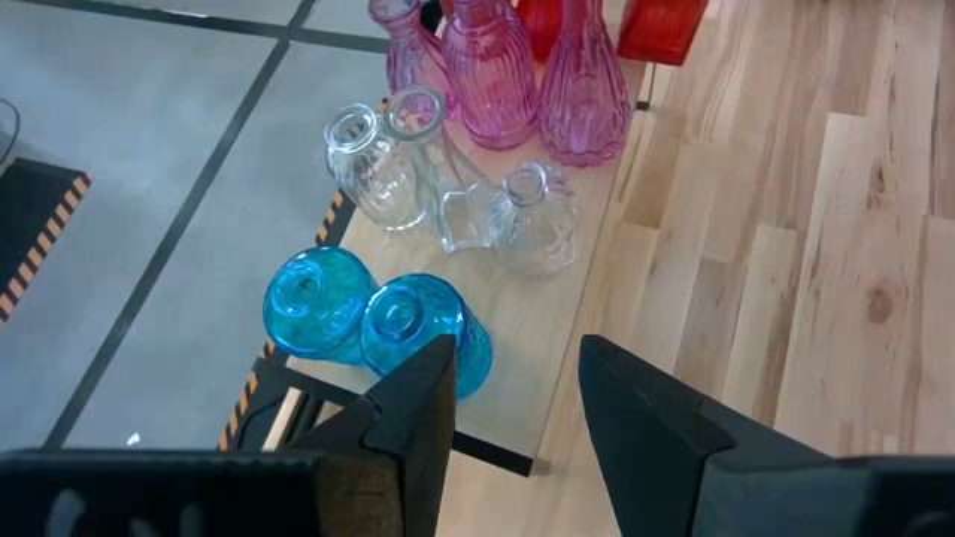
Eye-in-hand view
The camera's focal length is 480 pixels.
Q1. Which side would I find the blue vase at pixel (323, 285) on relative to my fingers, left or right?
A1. Left, I think.

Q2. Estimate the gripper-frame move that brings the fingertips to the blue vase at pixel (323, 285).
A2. Move the gripper 10.1 cm to the left, 4.6 cm down and 16.2 cm forward.

